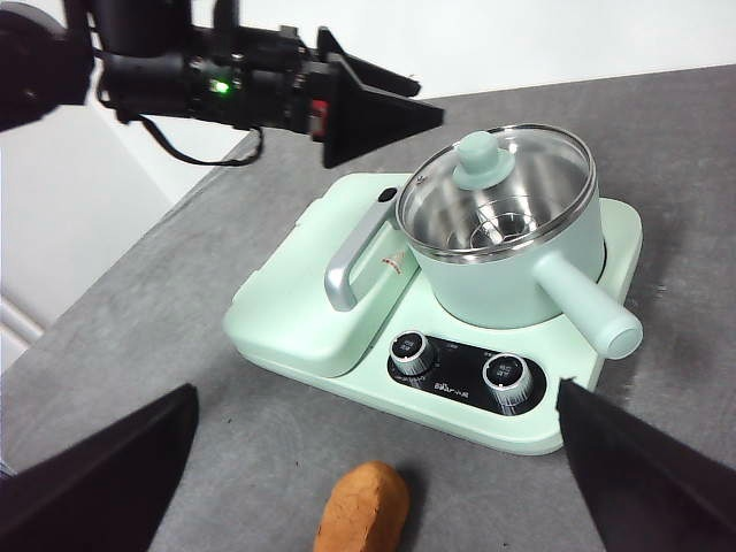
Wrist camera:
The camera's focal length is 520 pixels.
**Reading the image from right to left, which do you come to first, the potato or the mint-green knob?**
The mint-green knob.

**Coming at the lid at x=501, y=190 from the side opposite the gripper: is that from the left or right in the image?**
Right.

**Starting at the potato in the picture, which direction, right or left, leads horizontally to the lid?**
Right.

**Bucketing x into two bins where bin 0 is the left half, which does the mint-green knob fall in, column 1 or column 0?**
Column 1.

